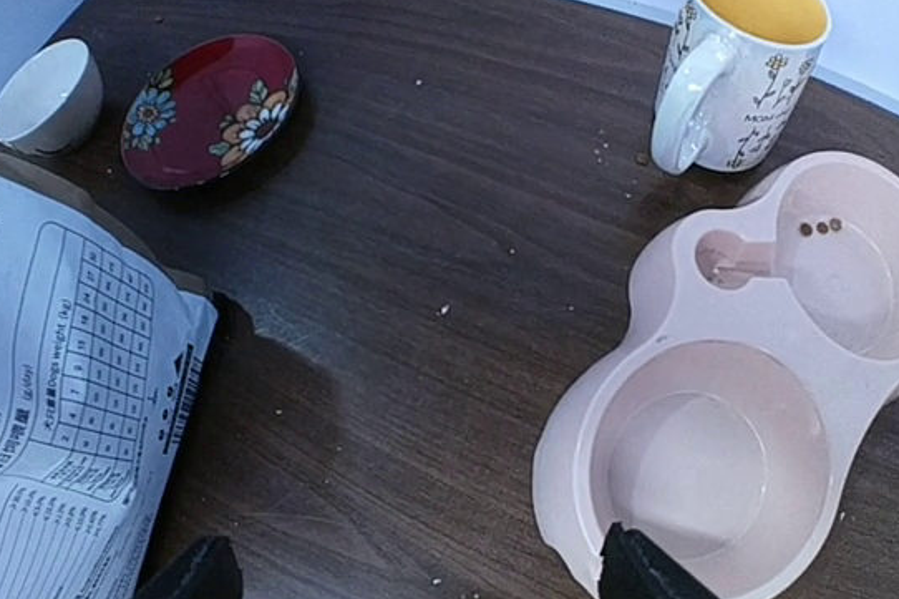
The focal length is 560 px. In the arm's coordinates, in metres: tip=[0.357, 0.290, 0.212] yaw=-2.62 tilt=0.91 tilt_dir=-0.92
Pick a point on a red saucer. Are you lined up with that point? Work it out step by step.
Red saucer: pixel (214, 105)
Spot straight below the gripper: (483, 548)
Error right in the image ≈ -0.188 m
Error up in the image ≈ 0.319 m
Image right, in the arm's axes = (cos(yaw), sin(yaw)) = (cos(-2.62), sin(-2.62)) = (-0.867, -0.498)
Image up, in the arm's axes = (-sin(yaw), cos(yaw)) = (0.498, -0.867)
Move = error right * image right + error up * image up = -0.188 * (-0.867, -0.498) + 0.319 * (0.498, -0.867) = (0.322, -0.183) m
Target = tip + move = (0.357, 0.290) + (0.322, -0.183) = (0.679, 0.107) m
Distance to move = sqrt(0.322^2 + (-0.183)^2) = 0.370 m
Lined up (within 0.02 m)? 0.370 >= 0.02, so no
